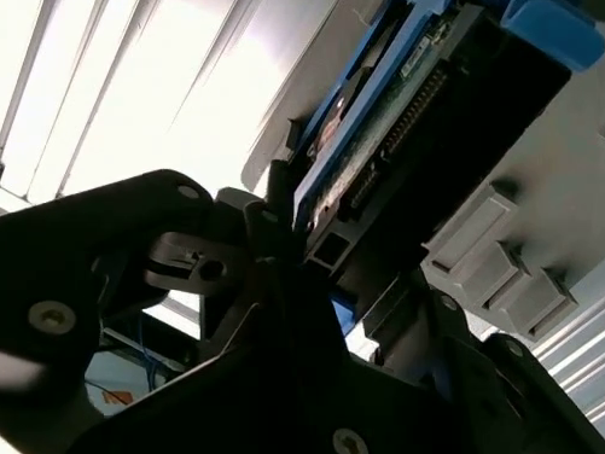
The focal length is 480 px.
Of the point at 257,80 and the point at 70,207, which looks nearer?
the point at 70,207

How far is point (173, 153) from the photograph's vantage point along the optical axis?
0.885ft

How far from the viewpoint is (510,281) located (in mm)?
268

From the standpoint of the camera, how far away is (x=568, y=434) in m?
0.096

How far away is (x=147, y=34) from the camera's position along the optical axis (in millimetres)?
239

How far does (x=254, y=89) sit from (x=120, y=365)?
4.023 ft

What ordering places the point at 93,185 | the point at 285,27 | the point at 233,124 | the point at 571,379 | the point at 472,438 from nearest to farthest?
the point at 472,438 < the point at 285,27 < the point at 233,124 < the point at 93,185 < the point at 571,379

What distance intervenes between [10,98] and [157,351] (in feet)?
3.264

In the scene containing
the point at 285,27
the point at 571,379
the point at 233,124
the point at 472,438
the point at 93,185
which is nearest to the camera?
the point at 472,438

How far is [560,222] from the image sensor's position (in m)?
0.269

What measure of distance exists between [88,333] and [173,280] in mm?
37

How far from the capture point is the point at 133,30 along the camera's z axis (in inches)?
9.41

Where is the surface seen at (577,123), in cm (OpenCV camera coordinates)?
(13.8, -5.2, 24.1)

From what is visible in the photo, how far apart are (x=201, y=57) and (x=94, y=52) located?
0.055m

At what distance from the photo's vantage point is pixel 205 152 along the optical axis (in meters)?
0.268

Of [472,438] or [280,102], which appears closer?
[472,438]

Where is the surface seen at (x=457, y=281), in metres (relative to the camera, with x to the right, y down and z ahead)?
(0.092, 0.033, 0.284)

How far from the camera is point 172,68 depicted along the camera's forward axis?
0.810 ft

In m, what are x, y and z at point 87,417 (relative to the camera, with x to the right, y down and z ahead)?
(-0.031, 0.028, 0.068)

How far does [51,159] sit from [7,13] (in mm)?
77

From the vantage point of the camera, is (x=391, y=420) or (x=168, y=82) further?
(x=168, y=82)

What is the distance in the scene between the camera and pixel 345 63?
0.763 ft
